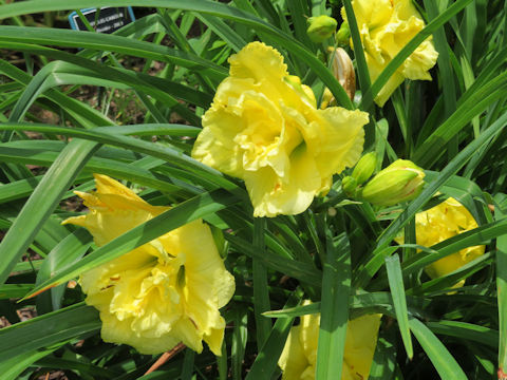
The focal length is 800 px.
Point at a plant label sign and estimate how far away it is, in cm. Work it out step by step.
Pixel: (102, 18)
Opposite edges: (69, 21), (133, 16)
Span in the image = √((133 − 69)² + (21 − 16)²) = 64 px
Real span ≈ 8.1 cm
Distance = focal length × real span / span in the image = 800 × 8.1 / 64 = 101.2 cm
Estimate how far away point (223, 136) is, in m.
0.58
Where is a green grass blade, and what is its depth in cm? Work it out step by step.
Pixel: (144, 234)
Opposite edges: (27, 296), (228, 194)
Span in the image = √((228 − 27)² + (296 − 194)²) = 225 px
Real span ≈ 15.5 cm
Distance = focal length × real span / span in the image = 800 × 15.5 / 225 = 55.1 cm
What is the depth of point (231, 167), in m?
0.57
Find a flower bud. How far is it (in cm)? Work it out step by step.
Pixel: (394, 184)
Opposite edges: (362, 197), (423, 171)
Span in the image = √((423 − 362)² + (197 − 171)²) = 66 px
Real span ≈ 4.6 cm
Distance = focal length × real span / span in the image = 800 × 4.6 / 66 = 55.8 cm
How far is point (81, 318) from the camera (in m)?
0.61
